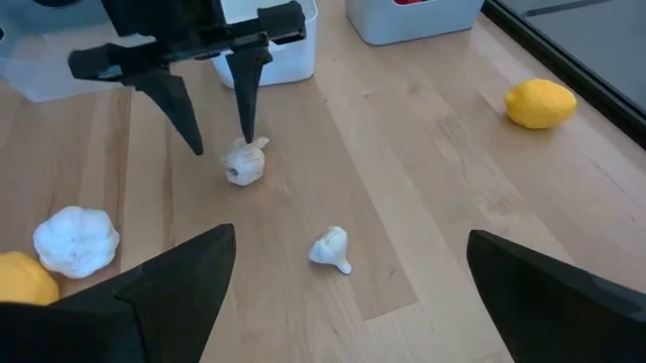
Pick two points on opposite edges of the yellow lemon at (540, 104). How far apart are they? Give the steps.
Real size ≈ 5.3 cm
Edge pixels: (536, 78), (545, 127)
Size in pixels = √((545 − 536)² + (127 − 78)²) = 50 px
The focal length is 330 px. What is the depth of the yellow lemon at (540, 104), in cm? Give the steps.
Distance = focal length × real size ÷ size in pixels = 330 × 5.3 ÷ 50 = 35.0 cm
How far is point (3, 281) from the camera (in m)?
0.234
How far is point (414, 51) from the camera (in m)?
0.462
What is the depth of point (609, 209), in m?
0.304
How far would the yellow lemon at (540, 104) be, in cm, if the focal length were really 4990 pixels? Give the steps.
Distance = focal length × real size ÷ size in pixels = 4990 × 5.3 ÷ 50 = 528.9 cm
